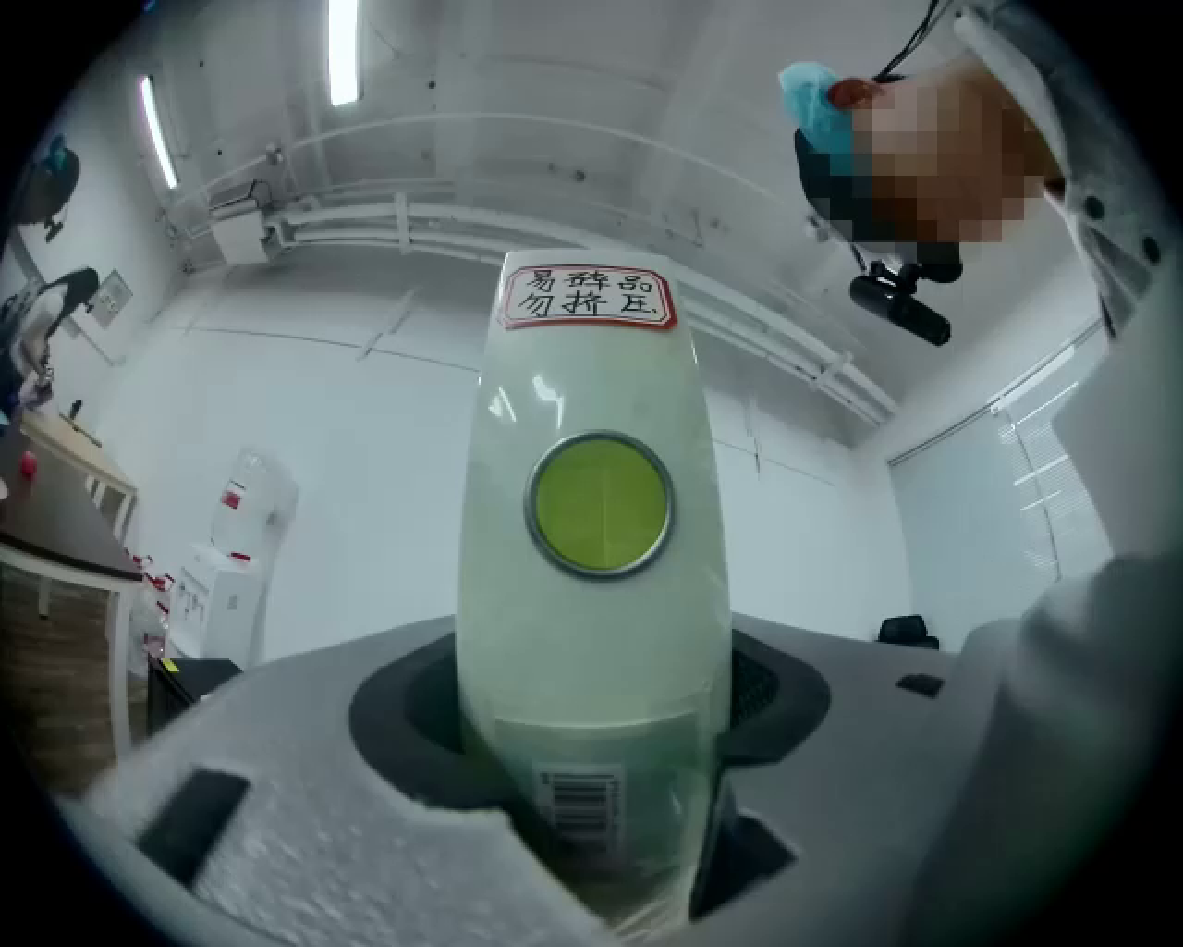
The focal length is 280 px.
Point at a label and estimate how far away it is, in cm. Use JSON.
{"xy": [585, 298], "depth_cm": 10.0}
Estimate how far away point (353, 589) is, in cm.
87.8
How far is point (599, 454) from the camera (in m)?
0.081
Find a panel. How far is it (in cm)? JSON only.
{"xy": [594, 629], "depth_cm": 6.7}
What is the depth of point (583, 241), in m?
1.196
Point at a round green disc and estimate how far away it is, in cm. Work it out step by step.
Position in the image: (597, 504)
Endpoints: (600, 435), (600, 576)
Apparent size = 576 - 435 = 141 px
Real size ~ 4.0 cm
Depth = focal length * real size / apparent size = 280 * 4.0 / 141 = 7.9 cm
